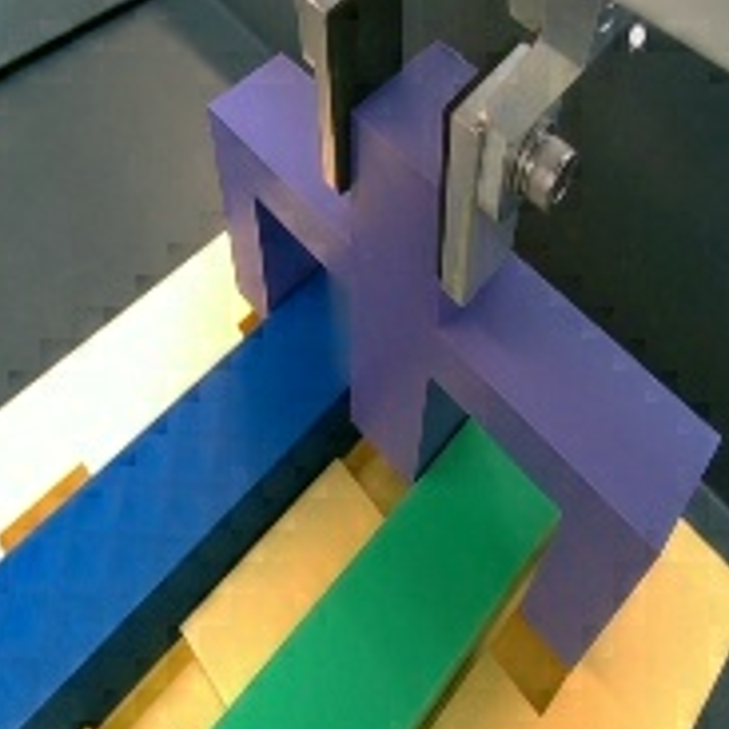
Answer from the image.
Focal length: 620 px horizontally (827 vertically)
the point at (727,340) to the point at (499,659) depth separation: 49 millimetres
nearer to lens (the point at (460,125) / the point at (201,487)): The point at (460,125)
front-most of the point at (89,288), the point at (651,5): The point at (651,5)
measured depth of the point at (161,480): 197 millimetres
